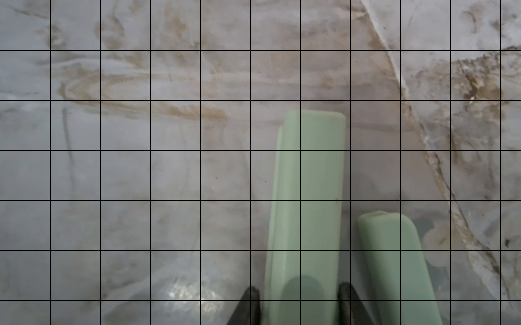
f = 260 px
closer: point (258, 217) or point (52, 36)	point (258, 217)
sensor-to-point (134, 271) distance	0.12 metres
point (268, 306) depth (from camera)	0.08 metres
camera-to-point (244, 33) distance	0.12 metres
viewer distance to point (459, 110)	0.11 metres
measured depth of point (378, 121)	0.11 metres
